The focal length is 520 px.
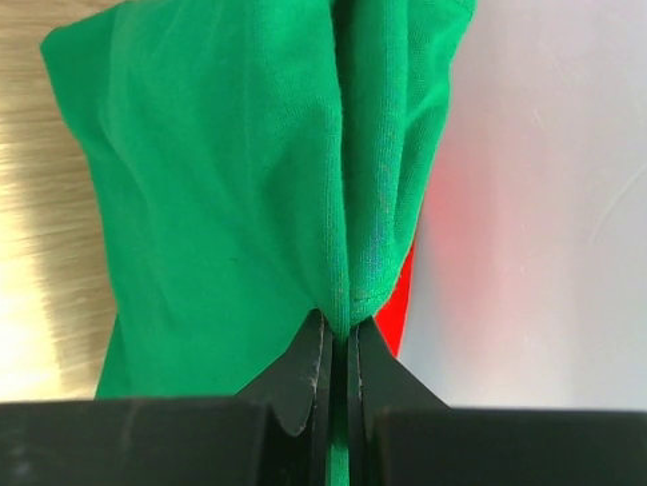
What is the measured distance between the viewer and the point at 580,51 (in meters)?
0.286

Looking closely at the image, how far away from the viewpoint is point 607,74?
0.903ft

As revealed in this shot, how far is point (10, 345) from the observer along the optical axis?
0.324 m

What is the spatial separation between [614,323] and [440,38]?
0.761 feet

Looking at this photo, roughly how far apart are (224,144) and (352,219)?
5.3 centimetres

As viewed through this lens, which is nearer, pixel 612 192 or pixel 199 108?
pixel 199 108

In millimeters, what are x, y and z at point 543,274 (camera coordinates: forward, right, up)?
(339, 147, -21)

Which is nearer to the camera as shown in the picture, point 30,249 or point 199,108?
point 199,108

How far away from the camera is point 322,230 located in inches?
5.10

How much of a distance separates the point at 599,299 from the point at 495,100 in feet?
0.472

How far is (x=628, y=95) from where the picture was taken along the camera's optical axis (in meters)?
0.268

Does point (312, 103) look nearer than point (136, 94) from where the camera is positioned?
Yes

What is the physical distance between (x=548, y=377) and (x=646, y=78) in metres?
0.202

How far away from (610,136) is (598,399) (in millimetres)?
166

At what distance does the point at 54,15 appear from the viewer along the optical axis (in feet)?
1.005

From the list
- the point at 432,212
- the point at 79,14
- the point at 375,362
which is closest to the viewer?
the point at 375,362

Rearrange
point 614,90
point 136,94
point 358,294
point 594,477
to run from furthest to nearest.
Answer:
point 614,90
point 136,94
point 358,294
point 594,477

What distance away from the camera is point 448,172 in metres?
0.392

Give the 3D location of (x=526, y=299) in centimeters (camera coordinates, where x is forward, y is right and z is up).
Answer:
(35.6, 14.2, -4.0)

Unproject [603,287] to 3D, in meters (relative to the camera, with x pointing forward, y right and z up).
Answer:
(0.303, 0.169, -0.027)

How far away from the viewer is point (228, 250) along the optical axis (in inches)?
7.02

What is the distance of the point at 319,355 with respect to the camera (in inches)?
4.00

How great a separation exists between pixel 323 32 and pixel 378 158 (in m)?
0.035
